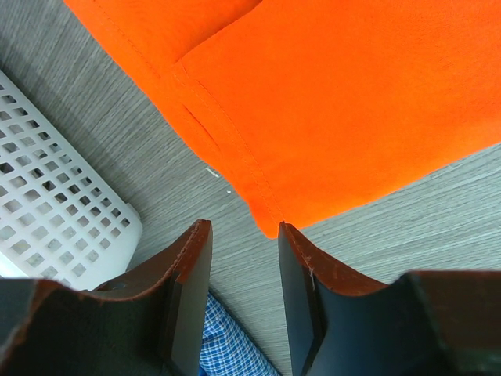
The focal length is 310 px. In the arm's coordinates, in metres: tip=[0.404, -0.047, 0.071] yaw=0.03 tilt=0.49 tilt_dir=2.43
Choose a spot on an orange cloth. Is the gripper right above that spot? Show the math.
Orange cloth: at (322, 105)
Where the gripper would land: (274, 180)
Error right in the picture ≈ 0.023 m
Error up in the picture ≈ 0.048 m
Picture right, in the arm's axes = (cos(yaw), sin(yaw)) = (cos(0.03), sin(0.03)) = (1.000, 0.030)
Picture up, in the arm's axes = (-sin(yaw), cos(yaw)) = (-0.030, 1.000)
Move = error right × picture right + error up × picture up = 0.023 × (1.000, 0.030) + 0.048 × (-0.030, 1.000) = (0.022, 0.049) m
Target = tip + move = (0.404, -0.047) + (0.022, 0.049) = (0.426, 0.002) m
Distance to move = √(0.022² + 0.049²) = 0.054 m
Lined up (within 0.02 m)? 0.054 ≥ 0.02, so no
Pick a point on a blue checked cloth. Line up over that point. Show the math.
Blue checked cloth: at (228, 352)
Where the gripper would land: (274, 180)
Error right in the picture ≈ -0.026 m
Error up in the picture ≈ -0.170 m
Picture right, in the arm's axes = (cos(yaw), sin(yaw)) = (cos(0.03), sin(0.03)) = (1.000, 0.030)
Picture up, in the arm's axes = (-sin(yaw), cos(yaw)) = (-0.030, 1.000)
Move = error right × picture right + error up × picture up = -0.026 × (1.000, 0.030) + (-0.170) × (-0.030, 1.000) = (-0.021, -0.171) m
Target = tip + move = (0.404, -0.047) + (-0.021, -0.171) = (0.383, -0.218) m
Distance to move = √((-0.021)² + (-0.171)²) = 0.172 m
Lined up to begin with (within 0.02 m)? 0.172 ≥ 0.02, so no
